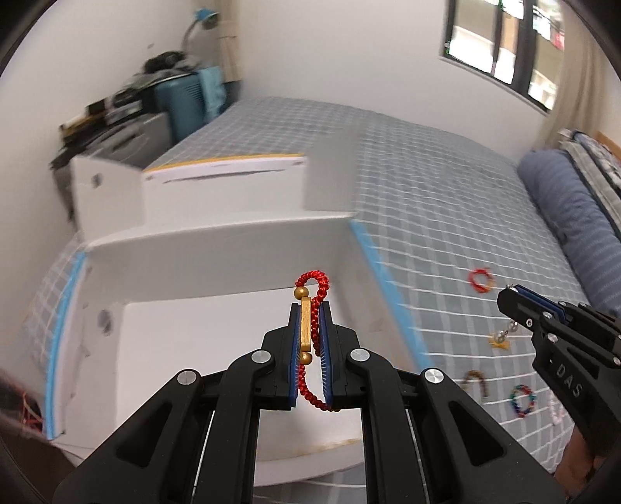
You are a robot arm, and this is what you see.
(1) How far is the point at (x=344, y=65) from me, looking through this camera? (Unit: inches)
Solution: 33.3 inches
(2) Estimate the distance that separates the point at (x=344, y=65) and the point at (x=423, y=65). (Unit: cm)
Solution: 37.9 centimetres
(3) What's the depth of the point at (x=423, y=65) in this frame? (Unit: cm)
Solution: 74.3 centimetres
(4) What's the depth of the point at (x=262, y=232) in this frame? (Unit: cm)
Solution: 25.3 centimetres
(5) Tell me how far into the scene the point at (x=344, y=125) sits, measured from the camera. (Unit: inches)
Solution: 33.6 inches
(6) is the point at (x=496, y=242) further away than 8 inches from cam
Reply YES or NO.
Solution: YES
